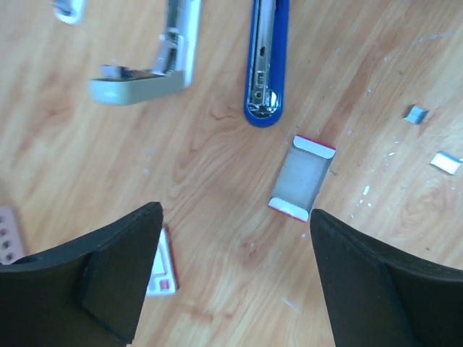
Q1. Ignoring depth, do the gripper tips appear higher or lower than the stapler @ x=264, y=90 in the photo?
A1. lower

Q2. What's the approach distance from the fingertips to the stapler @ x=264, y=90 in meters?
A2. 0.131 m

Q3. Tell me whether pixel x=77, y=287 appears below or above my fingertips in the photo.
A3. below

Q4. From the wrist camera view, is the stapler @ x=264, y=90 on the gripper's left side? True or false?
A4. false

